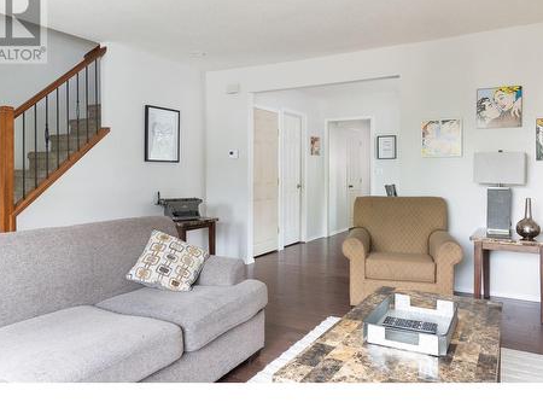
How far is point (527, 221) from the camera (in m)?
3.360
